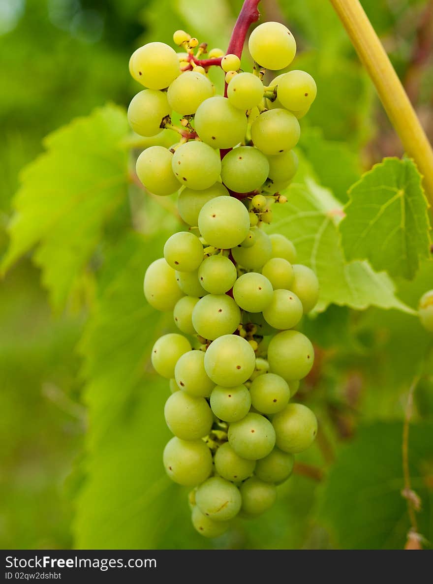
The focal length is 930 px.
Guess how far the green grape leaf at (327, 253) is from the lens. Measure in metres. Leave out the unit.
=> 0.361
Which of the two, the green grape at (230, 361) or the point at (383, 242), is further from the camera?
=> point at (383, 242)
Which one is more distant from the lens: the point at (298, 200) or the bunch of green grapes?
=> point at (298, 200)
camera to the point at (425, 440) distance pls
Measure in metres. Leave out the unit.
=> 0.425
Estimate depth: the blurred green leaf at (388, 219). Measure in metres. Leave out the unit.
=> 0.329
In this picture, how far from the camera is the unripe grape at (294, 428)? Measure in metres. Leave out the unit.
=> 0.291
